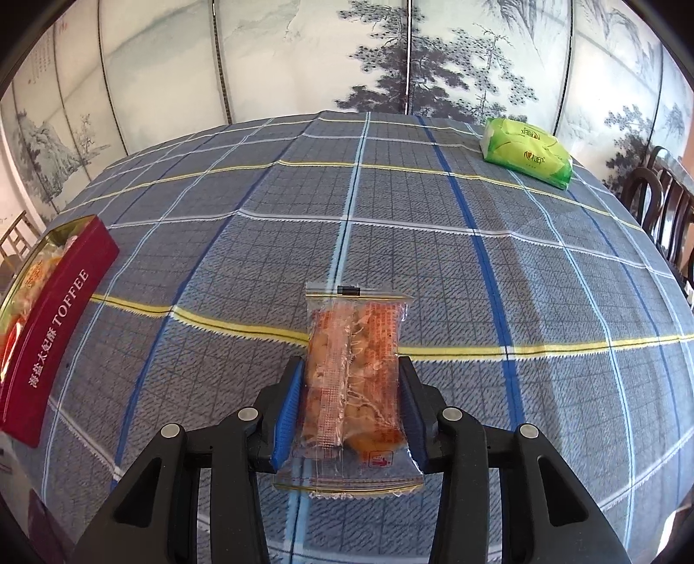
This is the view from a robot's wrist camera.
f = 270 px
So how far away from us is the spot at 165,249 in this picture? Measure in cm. 19.8 centimetres
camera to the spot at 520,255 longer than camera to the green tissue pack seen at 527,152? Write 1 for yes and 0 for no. 0
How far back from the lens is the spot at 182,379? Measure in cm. 12.5 centimetres
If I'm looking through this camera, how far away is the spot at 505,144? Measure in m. 0.265 metres
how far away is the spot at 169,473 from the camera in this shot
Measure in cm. 4.5 centimetres
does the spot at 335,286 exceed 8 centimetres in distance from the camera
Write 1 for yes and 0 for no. 1
